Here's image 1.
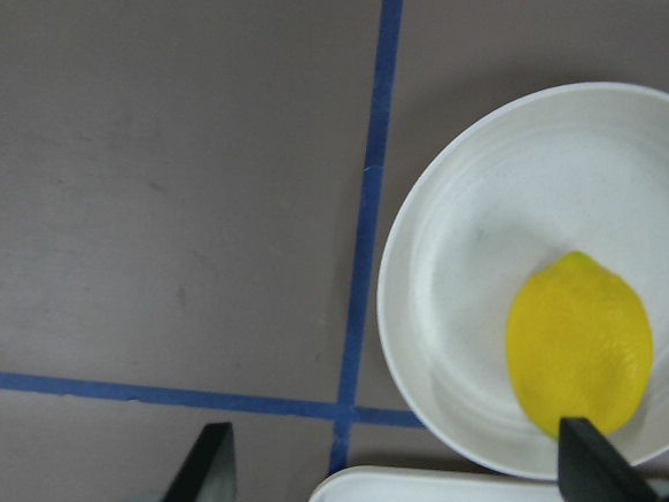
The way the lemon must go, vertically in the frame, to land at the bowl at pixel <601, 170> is up.
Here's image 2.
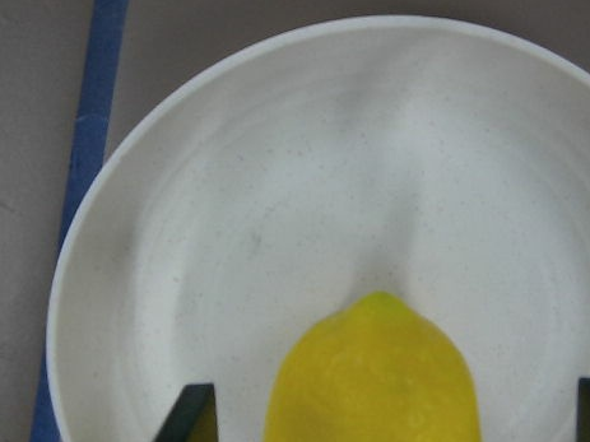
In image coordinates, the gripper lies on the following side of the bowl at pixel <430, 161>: left.
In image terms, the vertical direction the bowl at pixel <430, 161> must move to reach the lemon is down.
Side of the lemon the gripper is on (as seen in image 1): left
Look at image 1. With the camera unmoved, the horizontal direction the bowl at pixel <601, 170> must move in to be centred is left.
